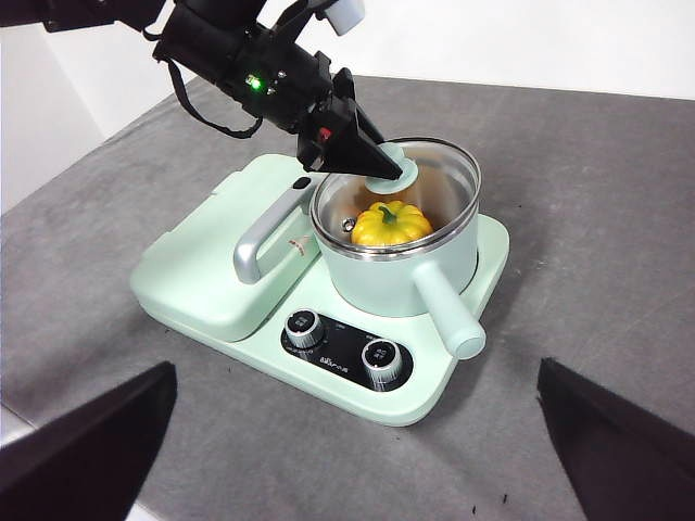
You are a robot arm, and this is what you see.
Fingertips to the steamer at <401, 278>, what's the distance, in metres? about 0.302 m
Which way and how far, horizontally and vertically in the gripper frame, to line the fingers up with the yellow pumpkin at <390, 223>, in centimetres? 3.3 cm to the right and 6.8 cm down
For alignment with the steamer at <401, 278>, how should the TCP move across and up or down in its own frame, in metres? 0.039 m to the right and 0.096 m down
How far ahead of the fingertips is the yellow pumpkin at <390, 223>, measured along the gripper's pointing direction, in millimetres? about 354 mm
